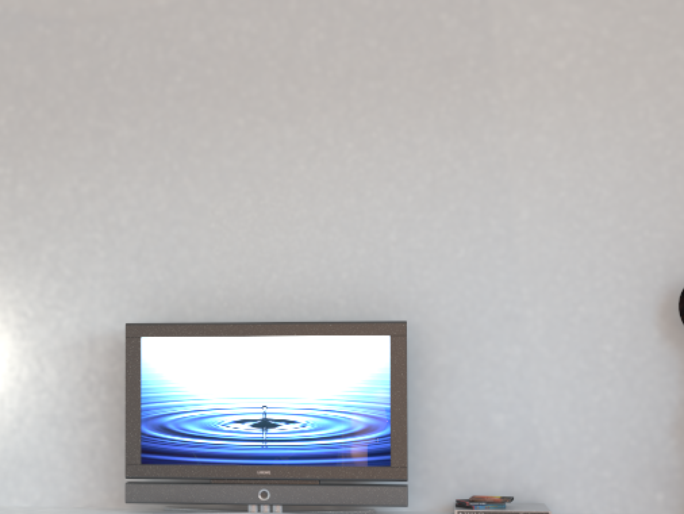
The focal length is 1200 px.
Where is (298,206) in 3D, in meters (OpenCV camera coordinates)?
(-0.22, -0.25, 5.99)

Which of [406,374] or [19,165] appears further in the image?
[19,165]

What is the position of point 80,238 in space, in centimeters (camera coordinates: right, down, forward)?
(-133, -9, 606)

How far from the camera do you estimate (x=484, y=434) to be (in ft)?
19.1

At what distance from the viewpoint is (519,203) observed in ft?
19.4

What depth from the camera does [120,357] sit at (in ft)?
19.6

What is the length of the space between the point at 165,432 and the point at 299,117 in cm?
170

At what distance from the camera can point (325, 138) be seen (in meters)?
6.02

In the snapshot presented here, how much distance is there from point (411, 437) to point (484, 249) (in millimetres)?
983

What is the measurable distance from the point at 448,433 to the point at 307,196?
1.36m

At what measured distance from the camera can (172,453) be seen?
224 inches

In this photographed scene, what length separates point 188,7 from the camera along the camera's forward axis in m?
6.13

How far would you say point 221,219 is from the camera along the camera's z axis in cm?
602

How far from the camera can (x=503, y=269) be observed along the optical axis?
5893 mm

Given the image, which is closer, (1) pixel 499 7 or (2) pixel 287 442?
(2) pixel 287 442

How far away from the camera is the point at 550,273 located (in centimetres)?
587

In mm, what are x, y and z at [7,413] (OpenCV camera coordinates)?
(-1710, 796, 6004)

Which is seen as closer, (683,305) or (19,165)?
(683,305)

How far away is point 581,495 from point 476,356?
83 cm

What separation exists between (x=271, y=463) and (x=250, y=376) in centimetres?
42

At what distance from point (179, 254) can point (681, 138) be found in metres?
2.50
